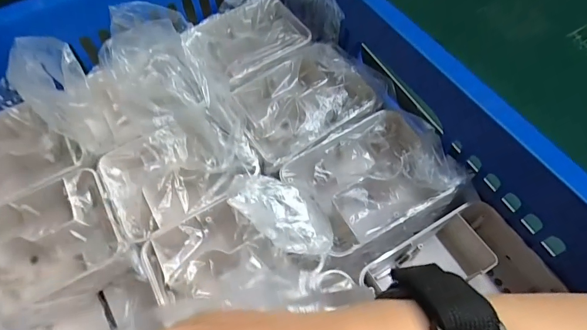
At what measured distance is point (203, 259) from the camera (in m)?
0.29

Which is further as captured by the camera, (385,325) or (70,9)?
(70,9)

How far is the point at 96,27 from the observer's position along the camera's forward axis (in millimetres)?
375

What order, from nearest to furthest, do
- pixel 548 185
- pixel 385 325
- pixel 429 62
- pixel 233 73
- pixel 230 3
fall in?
pixel 385 325 < pixel 548 185 < pixel 429 62 < pixel 233 73 < pixel 230 3

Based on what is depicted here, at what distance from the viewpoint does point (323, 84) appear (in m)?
0.37

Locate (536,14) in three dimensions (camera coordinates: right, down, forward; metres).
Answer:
(0.341, -0.212, 0.521)

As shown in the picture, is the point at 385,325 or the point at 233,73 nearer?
the point at 385,325

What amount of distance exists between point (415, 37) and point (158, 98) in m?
0.23

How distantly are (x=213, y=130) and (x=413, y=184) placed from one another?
180mm

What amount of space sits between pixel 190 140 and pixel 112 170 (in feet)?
0.25

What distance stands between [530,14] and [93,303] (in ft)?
2.12

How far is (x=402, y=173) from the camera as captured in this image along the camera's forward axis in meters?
0.31

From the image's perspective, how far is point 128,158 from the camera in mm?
350

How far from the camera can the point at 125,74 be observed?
310 mm

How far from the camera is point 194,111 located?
13.25 inches

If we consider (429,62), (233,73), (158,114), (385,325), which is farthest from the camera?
(233,73)

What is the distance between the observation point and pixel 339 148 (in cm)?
34.9

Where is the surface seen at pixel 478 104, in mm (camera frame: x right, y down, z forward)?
(132, -43, 265)

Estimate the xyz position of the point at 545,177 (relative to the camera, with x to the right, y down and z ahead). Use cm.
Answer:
(16.4, 0.8, 24.1)

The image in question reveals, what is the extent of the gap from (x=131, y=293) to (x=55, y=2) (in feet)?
0.93

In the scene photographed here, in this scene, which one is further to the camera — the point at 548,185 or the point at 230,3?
the point at 230,3

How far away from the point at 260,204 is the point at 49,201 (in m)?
0.21

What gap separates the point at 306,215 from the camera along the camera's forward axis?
0.30 metres
